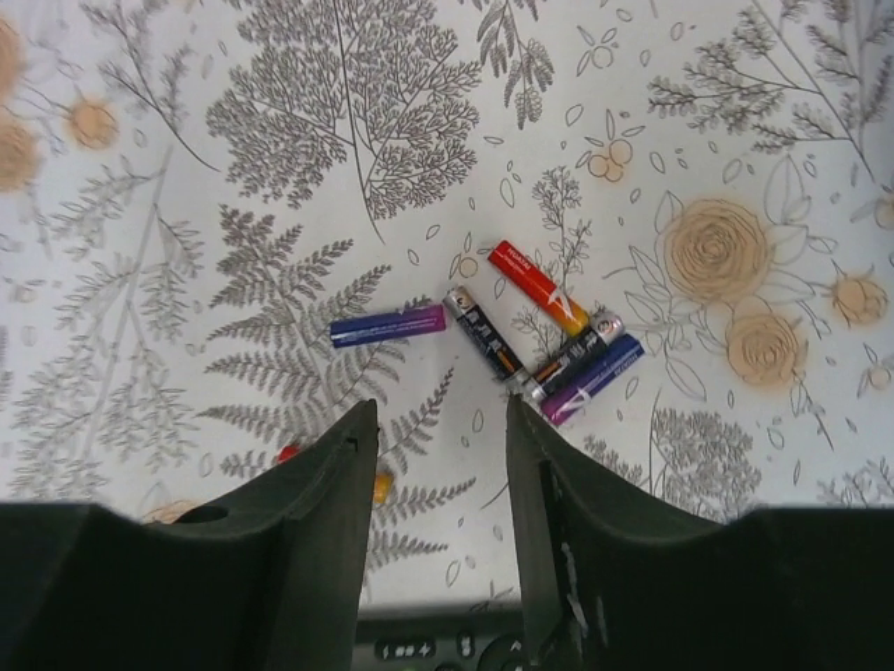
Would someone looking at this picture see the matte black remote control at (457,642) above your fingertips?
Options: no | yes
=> no
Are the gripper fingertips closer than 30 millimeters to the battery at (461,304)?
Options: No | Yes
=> No
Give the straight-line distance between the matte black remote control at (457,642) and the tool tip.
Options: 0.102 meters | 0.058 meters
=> 0.102 meters
